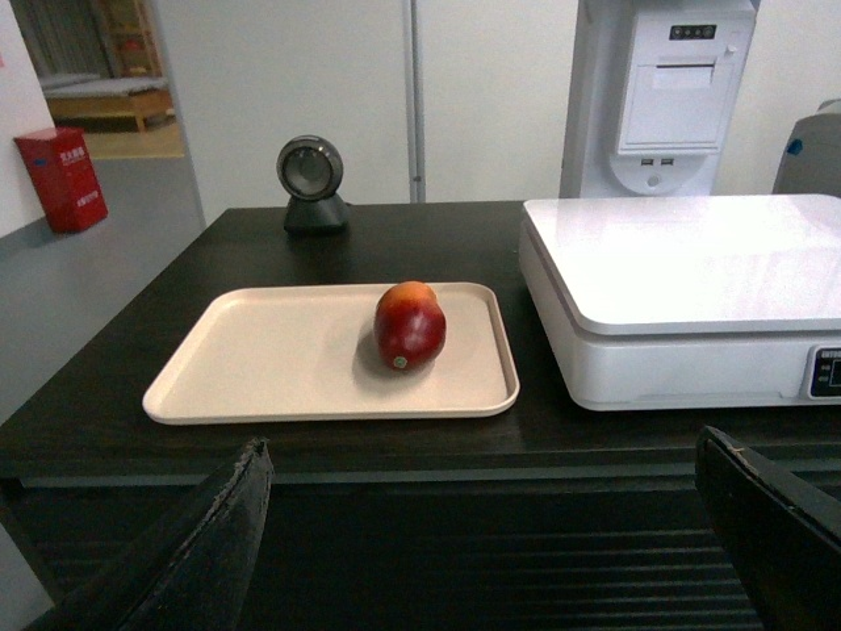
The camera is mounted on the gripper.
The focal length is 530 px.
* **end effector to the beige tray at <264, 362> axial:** 0.32 metres
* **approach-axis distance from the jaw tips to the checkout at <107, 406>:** 0.27 metres
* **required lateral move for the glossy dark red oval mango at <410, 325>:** Left
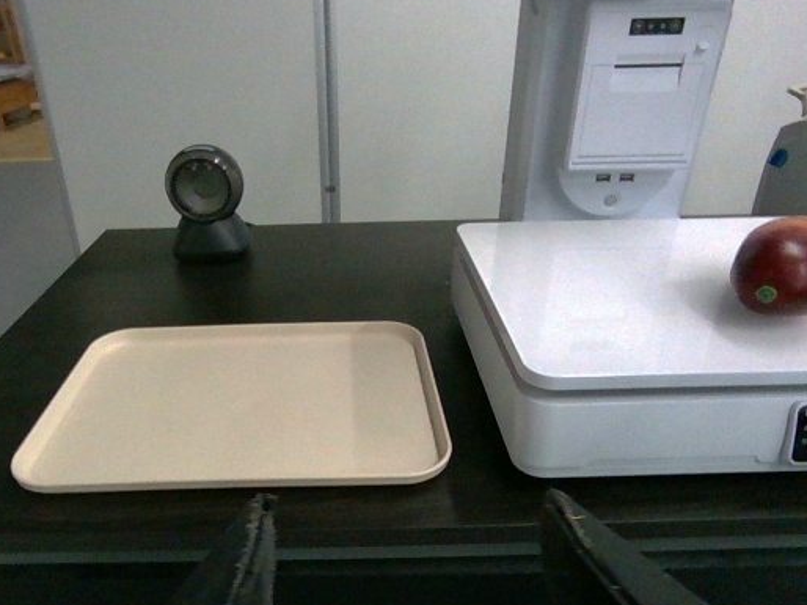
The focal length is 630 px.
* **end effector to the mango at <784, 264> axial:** 0.29 metres
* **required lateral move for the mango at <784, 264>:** Right
